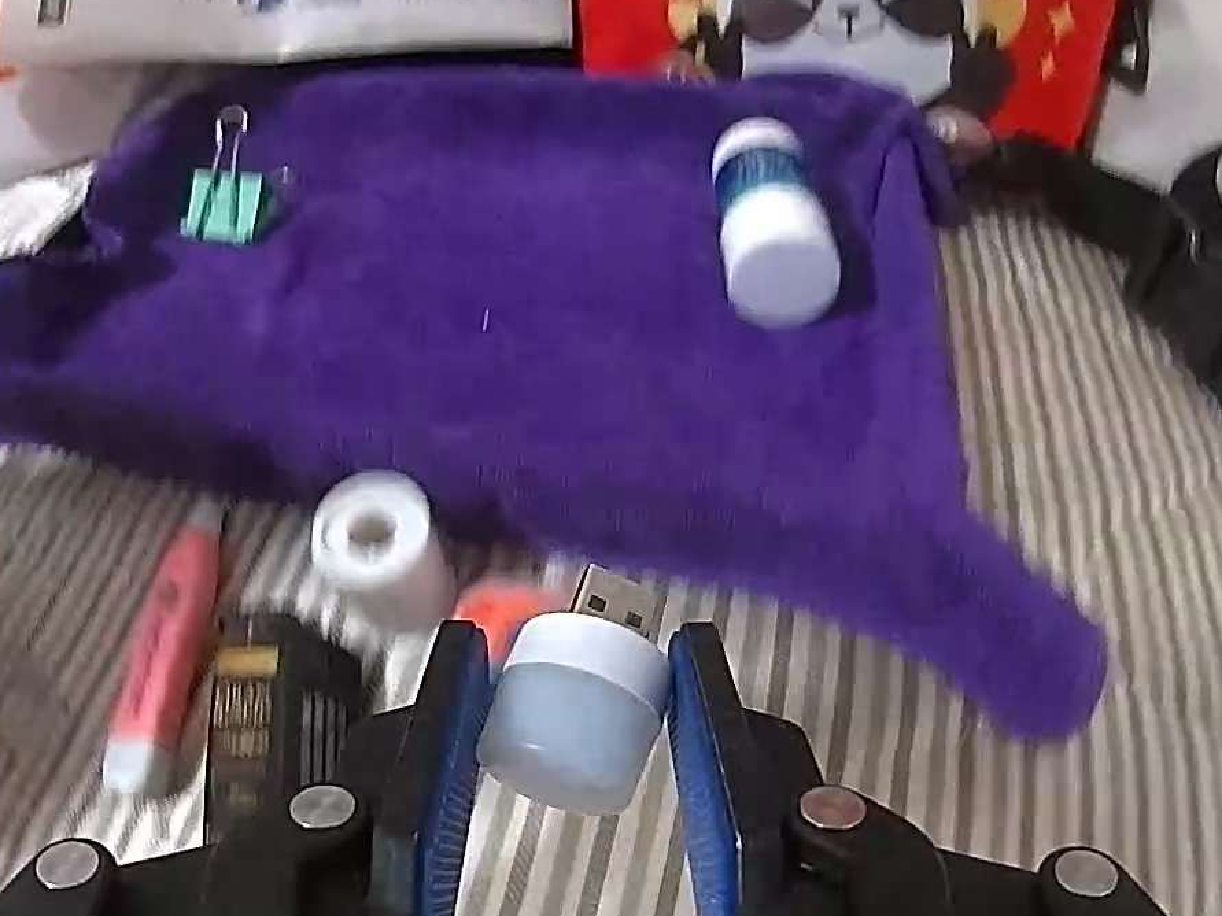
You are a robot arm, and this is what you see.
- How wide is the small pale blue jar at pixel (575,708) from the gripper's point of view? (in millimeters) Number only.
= 22
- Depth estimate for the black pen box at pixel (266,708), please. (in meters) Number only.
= 0.180
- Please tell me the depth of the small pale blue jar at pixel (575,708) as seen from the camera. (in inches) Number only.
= 4.1
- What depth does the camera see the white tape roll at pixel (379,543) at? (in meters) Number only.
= 0.193
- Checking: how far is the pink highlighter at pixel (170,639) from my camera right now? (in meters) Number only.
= 0.194
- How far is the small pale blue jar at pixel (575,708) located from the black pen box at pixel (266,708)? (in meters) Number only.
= 0.107
